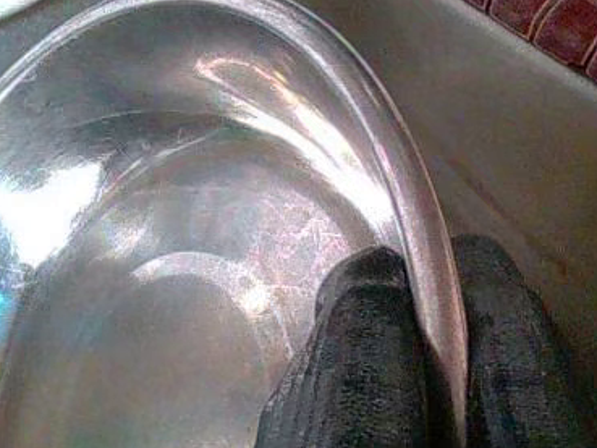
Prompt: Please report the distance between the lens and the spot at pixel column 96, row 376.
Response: 169 mm

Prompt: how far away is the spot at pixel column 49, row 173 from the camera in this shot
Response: 177 mm

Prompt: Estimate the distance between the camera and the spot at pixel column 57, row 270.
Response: 184 mm

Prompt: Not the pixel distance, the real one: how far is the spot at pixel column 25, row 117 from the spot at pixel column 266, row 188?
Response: 69 mm

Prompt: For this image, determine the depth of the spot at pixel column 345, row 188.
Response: 119 mm

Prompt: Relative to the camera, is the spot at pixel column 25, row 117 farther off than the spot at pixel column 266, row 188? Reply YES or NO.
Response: YES

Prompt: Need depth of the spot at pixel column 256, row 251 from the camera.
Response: 140 mm

